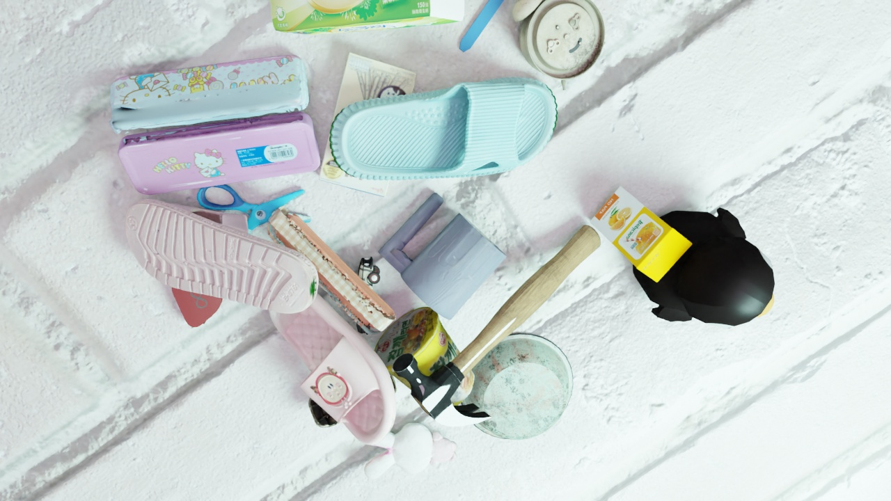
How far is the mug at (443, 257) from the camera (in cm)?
77.6
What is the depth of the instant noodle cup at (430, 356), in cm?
79.9
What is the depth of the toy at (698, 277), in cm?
75.8
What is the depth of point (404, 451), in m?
0.836
